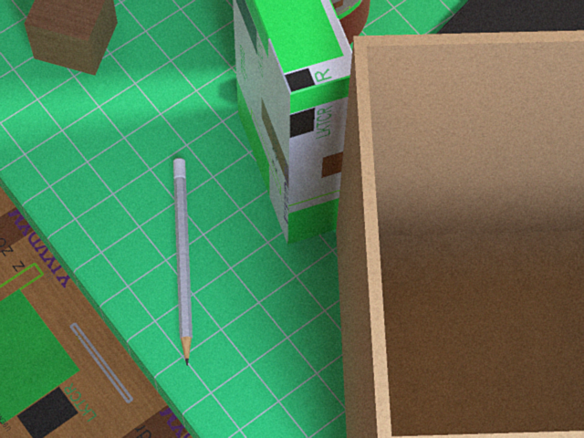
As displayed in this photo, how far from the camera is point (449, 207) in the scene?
85.4cm

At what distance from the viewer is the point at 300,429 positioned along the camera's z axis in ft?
2.75

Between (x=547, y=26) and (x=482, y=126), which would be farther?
(x=547, y=26)

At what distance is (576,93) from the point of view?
2.420 ft

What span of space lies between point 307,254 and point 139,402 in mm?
964

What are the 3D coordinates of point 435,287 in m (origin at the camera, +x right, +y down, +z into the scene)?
(0.085, 0.041, 0.874)

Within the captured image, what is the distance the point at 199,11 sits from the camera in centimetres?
95.7

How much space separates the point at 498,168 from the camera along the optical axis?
0.81m

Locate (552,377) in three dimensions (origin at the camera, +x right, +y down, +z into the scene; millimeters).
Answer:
(150, 91, 851)

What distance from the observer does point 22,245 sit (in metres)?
1.89

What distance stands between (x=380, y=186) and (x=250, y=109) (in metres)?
0.10

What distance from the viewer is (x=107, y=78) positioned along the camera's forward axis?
93.5cm

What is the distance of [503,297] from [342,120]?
0.17 m

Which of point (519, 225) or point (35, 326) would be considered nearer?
point (519, 225)

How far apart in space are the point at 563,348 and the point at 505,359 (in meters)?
0.04

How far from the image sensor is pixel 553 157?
801mm
